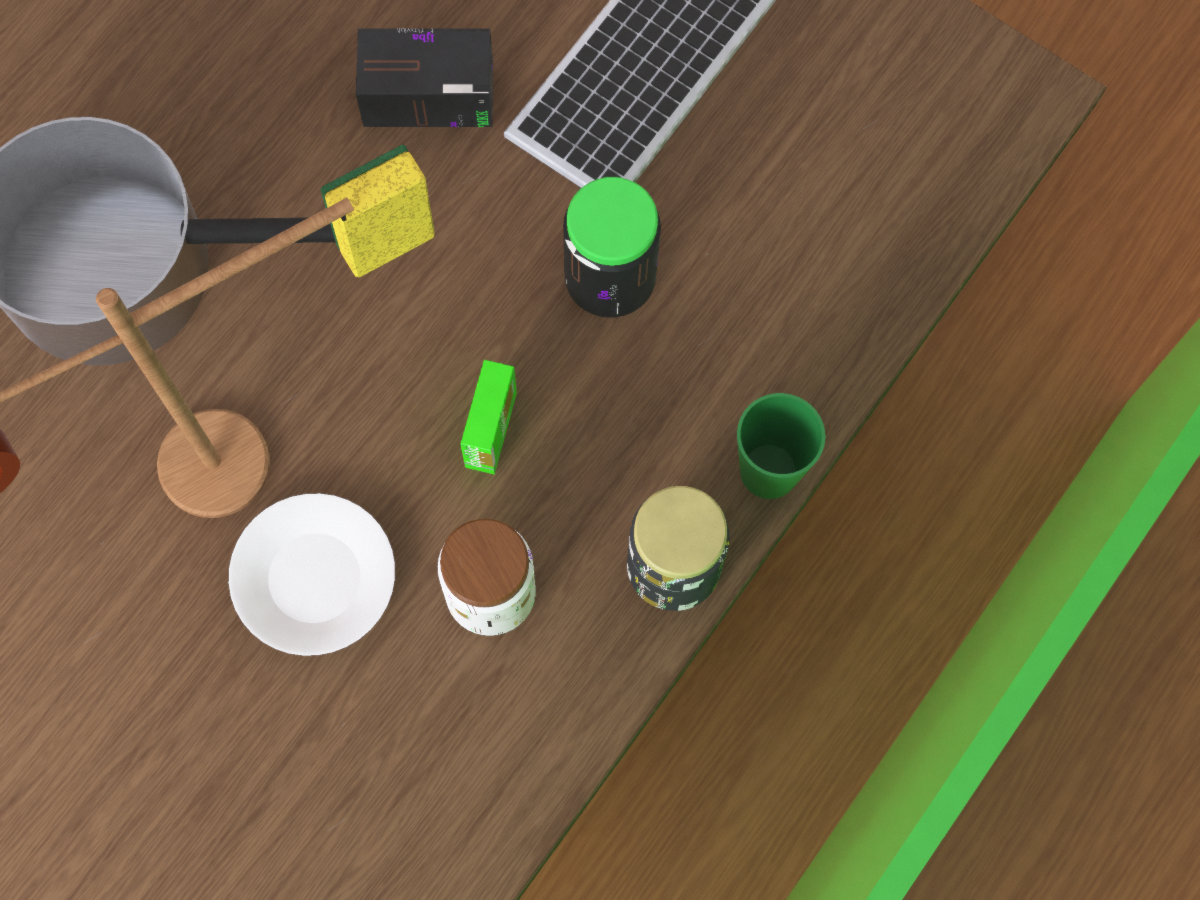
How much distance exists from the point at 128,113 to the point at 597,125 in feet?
1.491

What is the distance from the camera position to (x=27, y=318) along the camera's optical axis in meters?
1.671

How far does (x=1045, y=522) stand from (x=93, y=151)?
1.228 metres

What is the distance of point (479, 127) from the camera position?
1854 mm

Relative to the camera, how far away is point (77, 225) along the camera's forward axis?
1816 millimetres

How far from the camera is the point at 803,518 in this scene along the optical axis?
2378 mm

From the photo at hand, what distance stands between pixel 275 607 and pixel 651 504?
36.0 centimetres

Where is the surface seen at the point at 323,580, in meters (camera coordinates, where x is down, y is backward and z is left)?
(0.117, -1.718, 0.248)

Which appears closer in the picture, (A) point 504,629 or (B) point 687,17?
(A) point 504,629

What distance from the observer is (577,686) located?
1696 millimetres

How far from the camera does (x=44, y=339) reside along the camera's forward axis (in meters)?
1.728

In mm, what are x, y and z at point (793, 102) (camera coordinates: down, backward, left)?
(-338, -1865, -188)

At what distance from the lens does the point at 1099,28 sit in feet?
8.467

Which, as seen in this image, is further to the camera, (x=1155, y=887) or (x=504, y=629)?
(x=1155, y=887)

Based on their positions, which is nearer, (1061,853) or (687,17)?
(687,17)

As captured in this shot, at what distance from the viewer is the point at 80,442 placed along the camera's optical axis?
69.20 inches

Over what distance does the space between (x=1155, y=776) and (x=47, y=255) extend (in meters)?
1.402
